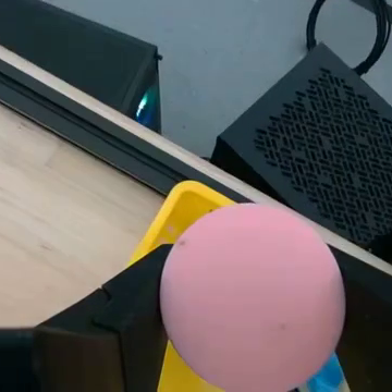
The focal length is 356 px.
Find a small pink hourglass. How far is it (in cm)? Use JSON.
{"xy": [252, 285], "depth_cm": 8.1}
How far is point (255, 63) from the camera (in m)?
1.17
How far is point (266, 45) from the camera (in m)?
1.19
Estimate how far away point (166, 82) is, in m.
1.12
